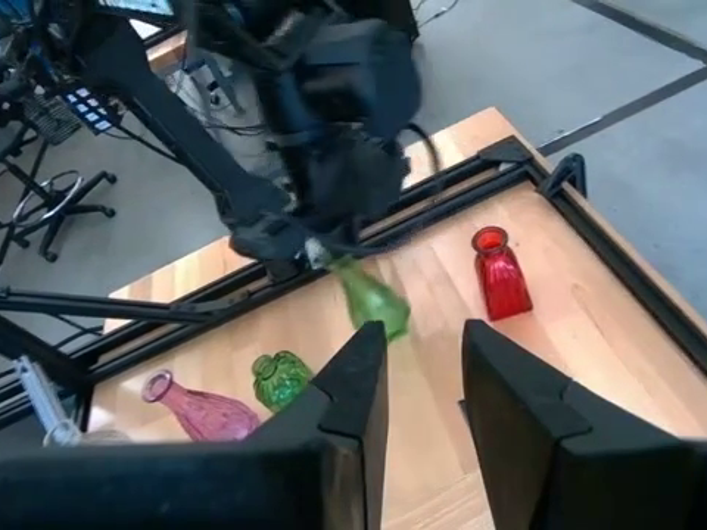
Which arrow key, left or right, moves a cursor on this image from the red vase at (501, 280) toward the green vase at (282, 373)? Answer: Left.
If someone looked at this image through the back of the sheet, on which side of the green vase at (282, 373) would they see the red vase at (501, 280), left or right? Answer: Left.
